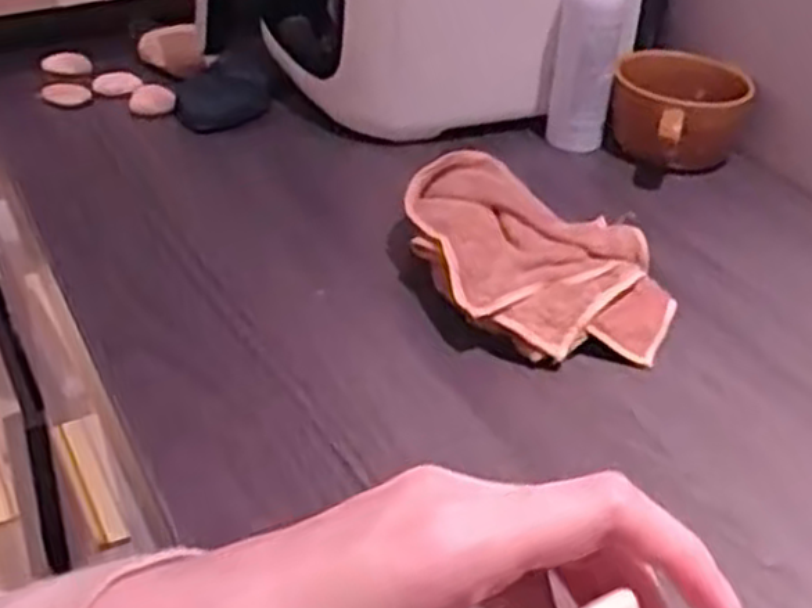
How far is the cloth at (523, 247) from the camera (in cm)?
59.1
